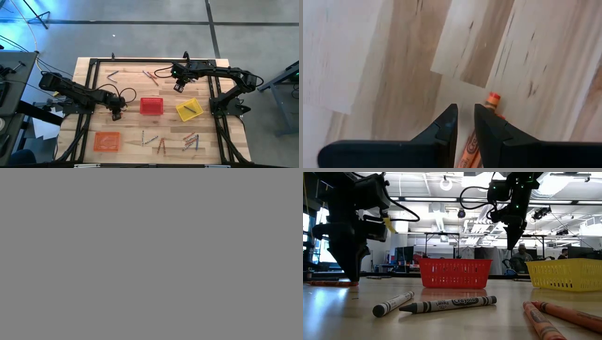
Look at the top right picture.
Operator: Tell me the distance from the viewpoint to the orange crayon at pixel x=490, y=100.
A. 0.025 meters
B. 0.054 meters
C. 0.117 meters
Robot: C.
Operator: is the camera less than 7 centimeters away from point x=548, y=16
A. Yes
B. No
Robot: B.
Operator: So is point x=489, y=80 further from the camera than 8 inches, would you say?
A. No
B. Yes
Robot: A.
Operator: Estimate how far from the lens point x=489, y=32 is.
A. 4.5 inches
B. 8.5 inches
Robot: A.
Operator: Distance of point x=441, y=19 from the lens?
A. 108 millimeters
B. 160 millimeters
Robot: A.
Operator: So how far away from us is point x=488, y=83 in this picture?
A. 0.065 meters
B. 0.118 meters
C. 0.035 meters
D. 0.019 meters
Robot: B.
